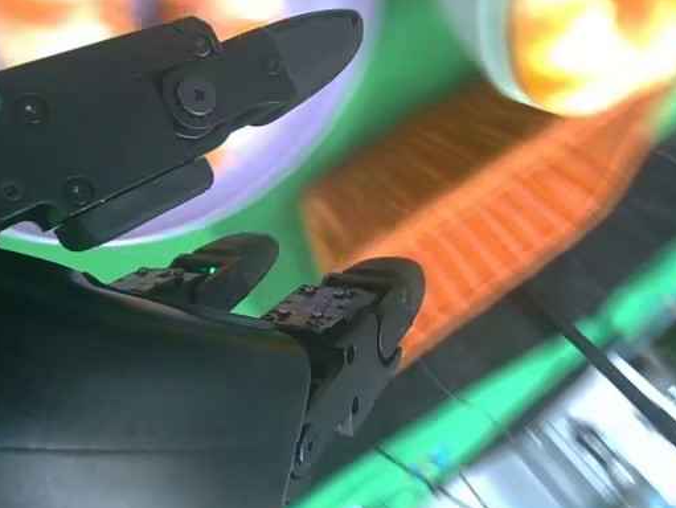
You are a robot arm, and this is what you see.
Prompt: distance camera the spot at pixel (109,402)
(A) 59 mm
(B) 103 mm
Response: A

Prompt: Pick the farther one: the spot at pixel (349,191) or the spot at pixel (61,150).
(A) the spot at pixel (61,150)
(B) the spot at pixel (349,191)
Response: B

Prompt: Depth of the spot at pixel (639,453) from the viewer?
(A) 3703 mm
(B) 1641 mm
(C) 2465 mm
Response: B

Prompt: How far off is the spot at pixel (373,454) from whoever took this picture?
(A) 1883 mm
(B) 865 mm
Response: B

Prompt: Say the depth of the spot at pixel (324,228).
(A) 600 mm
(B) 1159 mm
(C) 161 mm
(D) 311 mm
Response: D

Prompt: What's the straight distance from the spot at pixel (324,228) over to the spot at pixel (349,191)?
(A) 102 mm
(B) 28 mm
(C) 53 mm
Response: B

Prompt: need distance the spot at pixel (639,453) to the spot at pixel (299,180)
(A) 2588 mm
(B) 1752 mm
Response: B

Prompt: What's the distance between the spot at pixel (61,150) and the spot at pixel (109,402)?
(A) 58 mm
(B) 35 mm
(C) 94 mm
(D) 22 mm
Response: B

